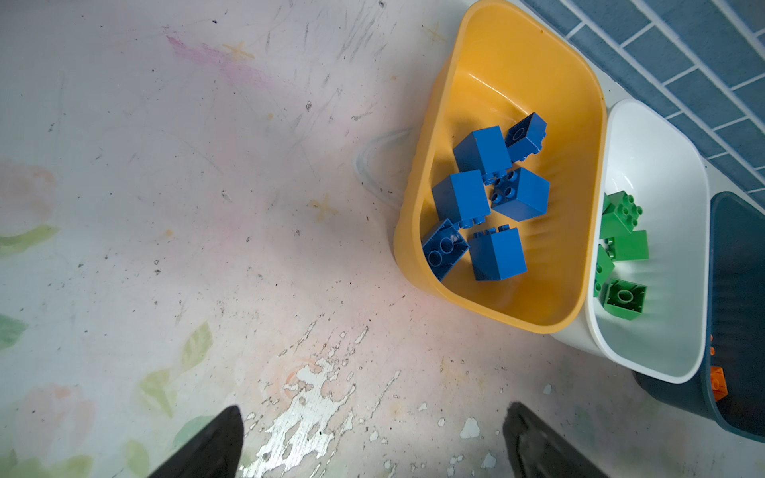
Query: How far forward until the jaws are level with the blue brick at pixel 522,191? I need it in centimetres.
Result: 18.9cm
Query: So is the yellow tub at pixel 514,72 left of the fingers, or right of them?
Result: right
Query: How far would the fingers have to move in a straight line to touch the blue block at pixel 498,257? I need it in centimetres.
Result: 18.7cm
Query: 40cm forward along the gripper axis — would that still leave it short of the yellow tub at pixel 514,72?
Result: nope
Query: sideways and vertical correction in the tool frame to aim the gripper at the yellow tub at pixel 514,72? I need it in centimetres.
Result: right 14.8cm / up 12.5cm
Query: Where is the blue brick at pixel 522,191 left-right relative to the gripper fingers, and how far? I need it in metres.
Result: right 0.144m
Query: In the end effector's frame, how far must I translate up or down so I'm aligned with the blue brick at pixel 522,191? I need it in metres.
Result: up 0.028m
